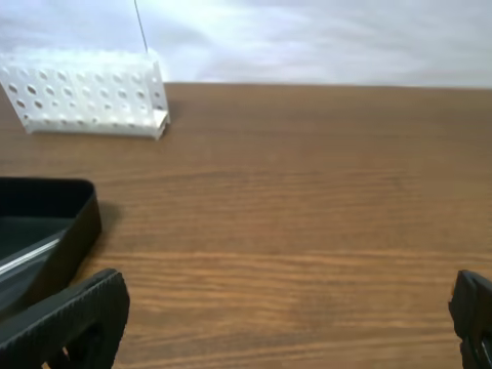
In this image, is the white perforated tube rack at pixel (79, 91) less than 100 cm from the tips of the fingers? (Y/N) Y
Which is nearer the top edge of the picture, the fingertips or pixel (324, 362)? the fingertips
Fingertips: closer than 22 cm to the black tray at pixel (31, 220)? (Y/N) N
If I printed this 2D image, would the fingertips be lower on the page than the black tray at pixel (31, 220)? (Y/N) Y
